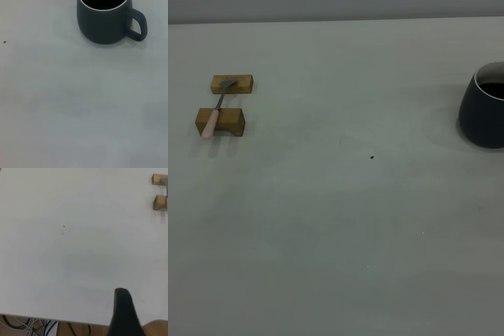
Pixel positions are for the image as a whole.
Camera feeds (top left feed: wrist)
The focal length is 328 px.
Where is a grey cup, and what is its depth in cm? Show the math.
Pixel: (102, 14)
Edge pixels: (76, 11), (132, 6)
Apparent size = √((132 - 76)² + (11 - 6)²) = 56 px
Actual size ≈ 9.0 cm
Distance from the camera = focal length · actual size / apparent size = 328 · 9.0 / 56 = 52.7 cm
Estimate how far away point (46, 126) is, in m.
0.50
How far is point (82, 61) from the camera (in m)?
0.56
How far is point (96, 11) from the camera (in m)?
0.50
